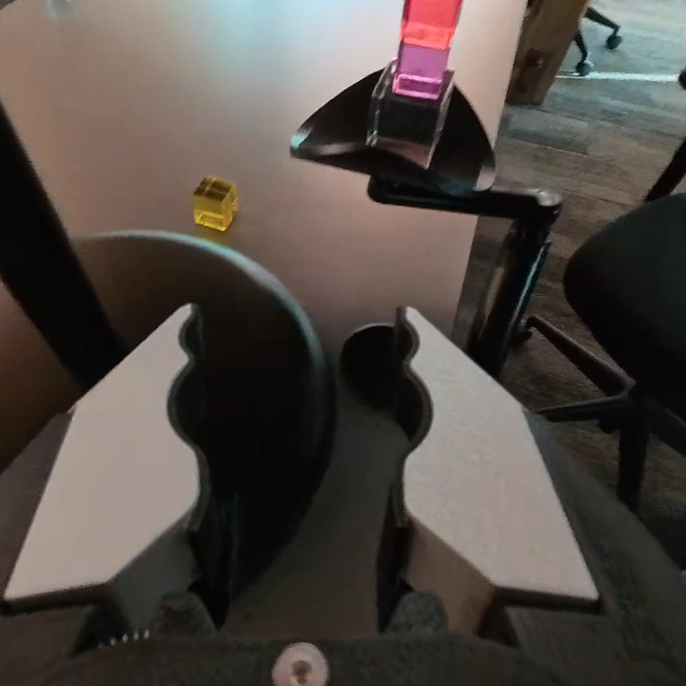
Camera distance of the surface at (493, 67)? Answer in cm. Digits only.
53.3
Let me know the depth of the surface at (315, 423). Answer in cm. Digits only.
24.8
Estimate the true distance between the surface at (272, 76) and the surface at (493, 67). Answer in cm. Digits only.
24.2
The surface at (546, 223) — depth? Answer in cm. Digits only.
31.0
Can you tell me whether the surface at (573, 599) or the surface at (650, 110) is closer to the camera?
surface at (573, 599)
